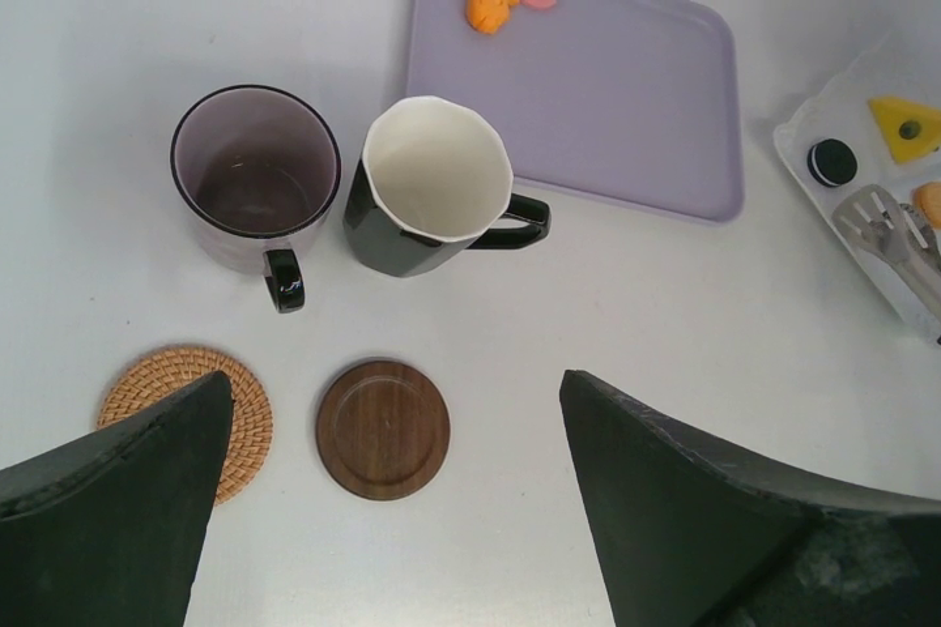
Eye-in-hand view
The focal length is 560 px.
Operator: Would you say the claw sits to the right of the lilac tray @ 597,81? True or false?
Robot: false
Operator: Which direction, right or left, gets the woven coaster @ 178,365 over to the smooth dark wooden coaster @ 382,421?
Robot: right
Operator: Measured against the lilac tray @ 597,81, does the mauve mug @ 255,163 sit left or right in the frame?
Robot: left
Operator: Starting from the lilac tray @ 597,81, which way in the image do you go to reach the smooth dark wooden coaster @ 382,421: up or down?
Robot: down
Operator: The mauve mug doesn't move. Which direction in the frame, up or down, does the smooth dark wooden coaster @ 382,421 have to travel to reach it?
Robot: up
Operator: Which way, up or down in the image, would the lilac tray @ 597,81 have to slide to end up at the woven coaster @ 178,365?
Robot: down
Operator: Quick check: if the gripper pushes 100 mm straight ahead, do the fingertips go beyond the mauve mug? True or false?
Robot: false
